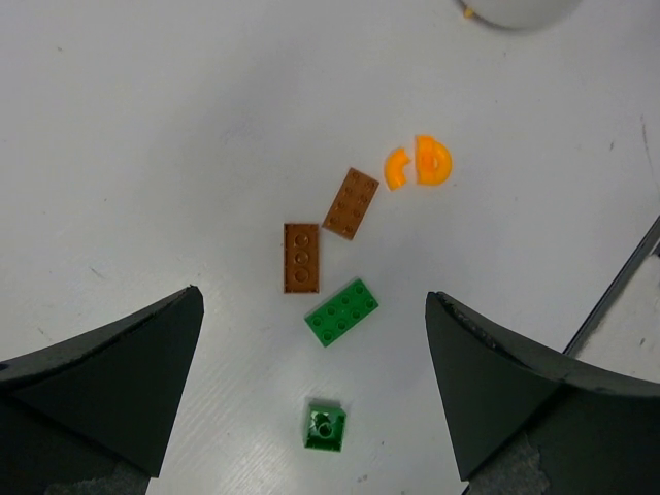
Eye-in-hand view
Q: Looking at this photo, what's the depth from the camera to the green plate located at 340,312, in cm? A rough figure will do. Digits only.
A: 37
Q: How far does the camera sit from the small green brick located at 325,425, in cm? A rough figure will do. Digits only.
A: 35
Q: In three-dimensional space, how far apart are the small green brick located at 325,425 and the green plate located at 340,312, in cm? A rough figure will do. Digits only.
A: 10
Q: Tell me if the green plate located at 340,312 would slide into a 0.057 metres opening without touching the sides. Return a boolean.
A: true
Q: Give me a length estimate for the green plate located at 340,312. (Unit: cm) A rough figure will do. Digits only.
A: 6
